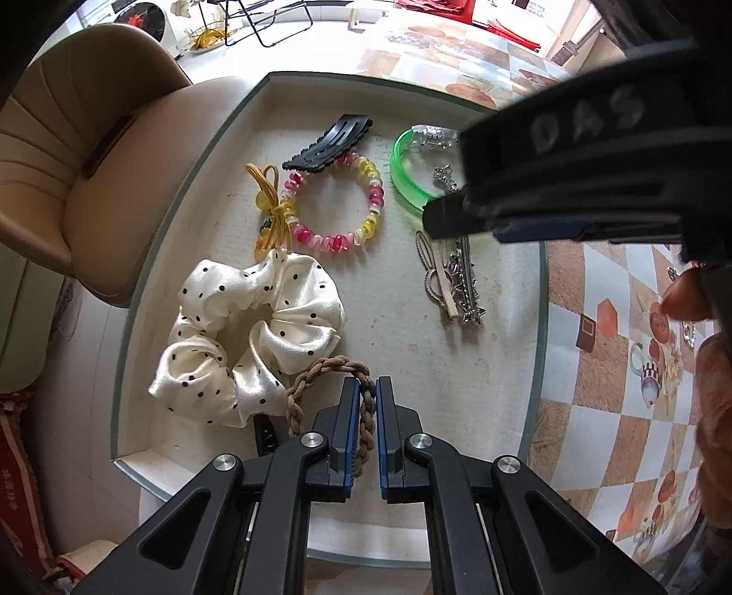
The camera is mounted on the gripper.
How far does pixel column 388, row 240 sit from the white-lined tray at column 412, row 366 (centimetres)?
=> ~7.2cm.
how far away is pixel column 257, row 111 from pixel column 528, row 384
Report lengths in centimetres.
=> ~25.7cm.
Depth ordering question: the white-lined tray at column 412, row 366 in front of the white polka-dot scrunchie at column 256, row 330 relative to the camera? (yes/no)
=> No.
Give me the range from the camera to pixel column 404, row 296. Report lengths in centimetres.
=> ~15.3cm.
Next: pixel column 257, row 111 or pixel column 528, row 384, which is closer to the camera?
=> Pixel column 528, row 384.
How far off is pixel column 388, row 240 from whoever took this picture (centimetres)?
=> ~15.9cm.
